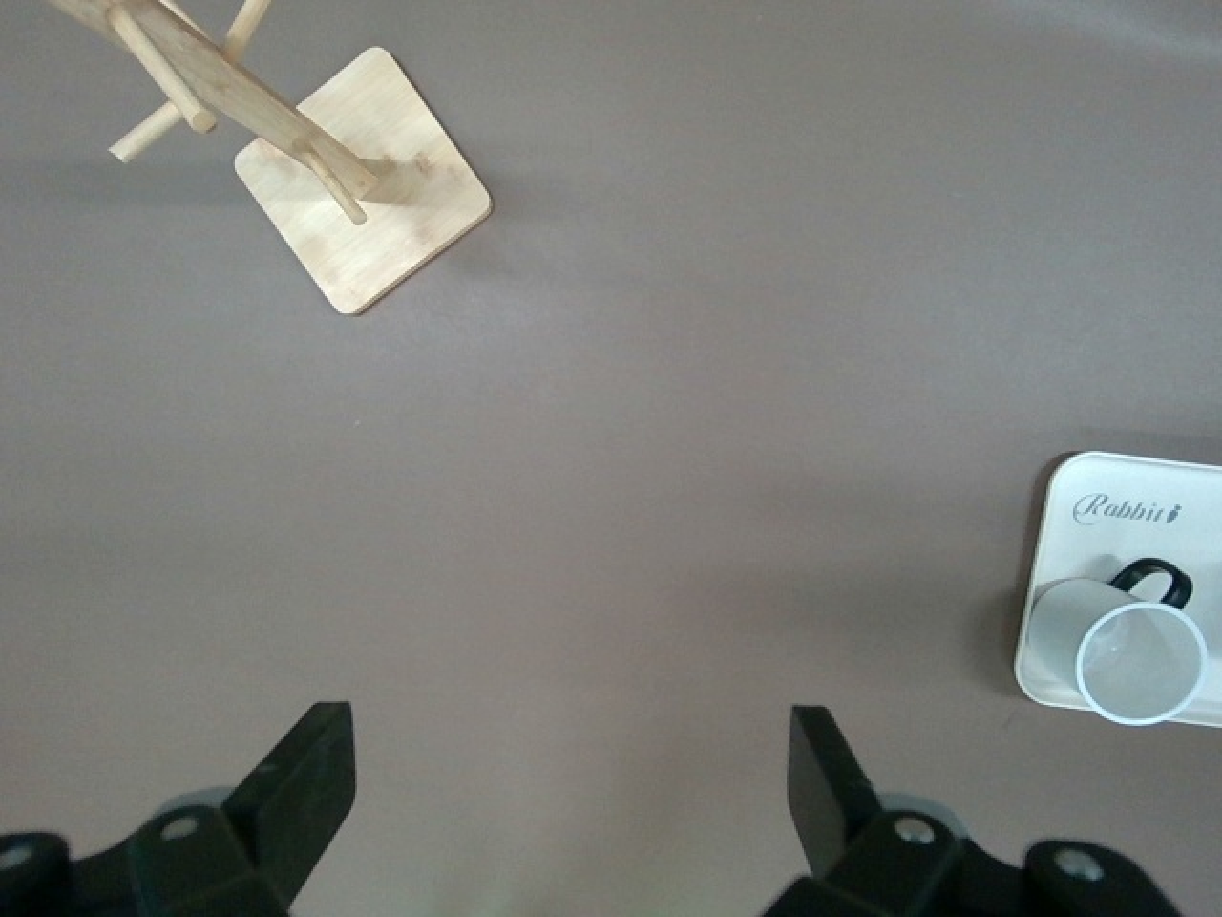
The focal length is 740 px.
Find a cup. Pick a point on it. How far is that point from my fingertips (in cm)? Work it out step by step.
Where the fingertips would meet: pixel (570, 746), depth ≈ 16.4 cm
Cup: pixel (1131, 654), depth ≈ 61.0 cm
Ahead = object depth - fingertip depth = 61.0 - 16.4 = 44.6 cm
Right of the fingertips ≈ 43.8 cm
Down from the fingertips ≈ 9.4 cm
Total distance = √(ahead² + right² + down²) = √(44.6² + 43.8² + 9.4²) = 63.2 cm
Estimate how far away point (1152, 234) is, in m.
0.596
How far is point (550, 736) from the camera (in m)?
0.665
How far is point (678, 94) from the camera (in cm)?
60.2
